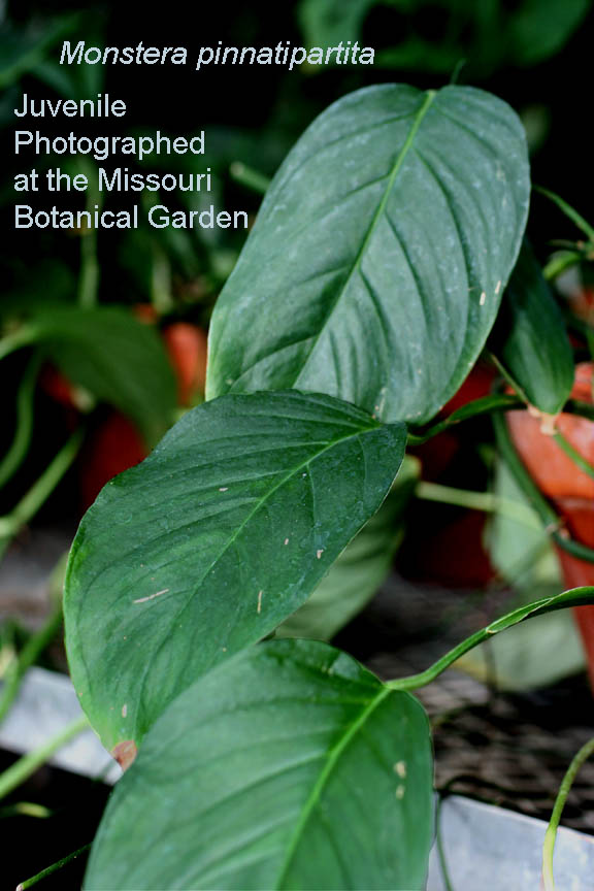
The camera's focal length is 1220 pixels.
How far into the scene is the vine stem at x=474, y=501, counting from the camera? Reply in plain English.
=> Measured from the camera, the vine stem at x=474, y=501 is 53.3 centimeters away.
